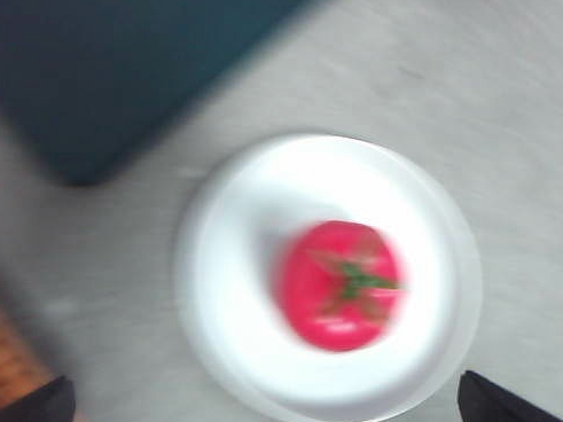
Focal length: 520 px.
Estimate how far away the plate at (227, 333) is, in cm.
34.8
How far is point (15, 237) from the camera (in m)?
0.336
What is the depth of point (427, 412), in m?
0.344
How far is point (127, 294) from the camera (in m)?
0.338
